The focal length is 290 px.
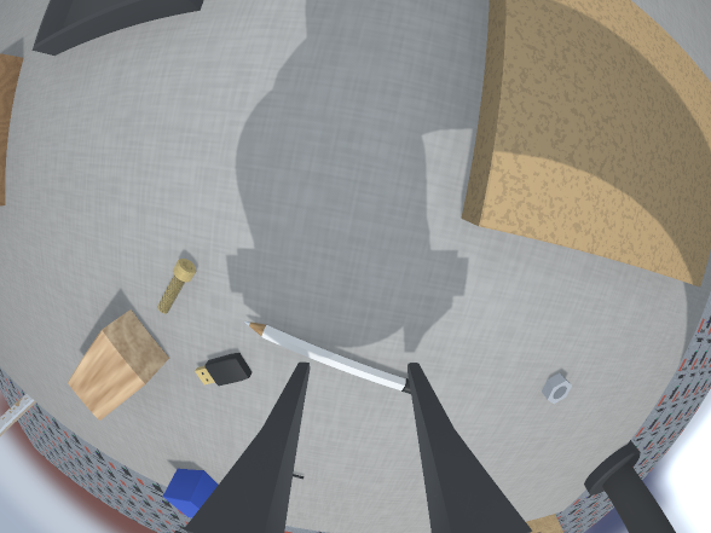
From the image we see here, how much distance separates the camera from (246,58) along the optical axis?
4.55 inches

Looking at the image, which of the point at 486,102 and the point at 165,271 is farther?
the point at 165,271

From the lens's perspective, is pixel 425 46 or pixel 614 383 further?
pixel 614 383

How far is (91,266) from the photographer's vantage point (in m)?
0.151

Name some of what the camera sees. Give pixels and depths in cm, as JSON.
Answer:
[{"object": "plug", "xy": [224, 370], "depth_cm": 16.0}, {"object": "bolt", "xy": [177, 283], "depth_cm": 14.2}, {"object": "pencil", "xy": [330, 358], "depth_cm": 15.5}, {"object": "box", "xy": [594, 127], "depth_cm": 9.7}, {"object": "nut", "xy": [553, 386], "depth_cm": 16.1}, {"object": "block", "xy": [116, 365], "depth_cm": 13.4}]

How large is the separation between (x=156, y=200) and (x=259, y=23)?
0.112 metres

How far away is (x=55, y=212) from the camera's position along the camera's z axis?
0.457 ft

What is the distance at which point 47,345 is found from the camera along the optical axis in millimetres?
181

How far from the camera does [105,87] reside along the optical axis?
0.115 m

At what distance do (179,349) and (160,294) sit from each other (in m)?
0.040

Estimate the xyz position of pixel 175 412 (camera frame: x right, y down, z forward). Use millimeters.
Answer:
(-146, 119, 187)

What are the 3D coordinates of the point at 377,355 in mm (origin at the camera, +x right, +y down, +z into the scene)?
(13, 51, 162)

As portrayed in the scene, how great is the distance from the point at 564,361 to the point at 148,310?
288 millimetres

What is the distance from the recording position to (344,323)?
6.16 inches

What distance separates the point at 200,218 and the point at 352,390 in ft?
0.440

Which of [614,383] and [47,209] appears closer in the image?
[47,209]

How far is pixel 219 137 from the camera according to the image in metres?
0.128

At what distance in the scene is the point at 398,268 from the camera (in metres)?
0.147
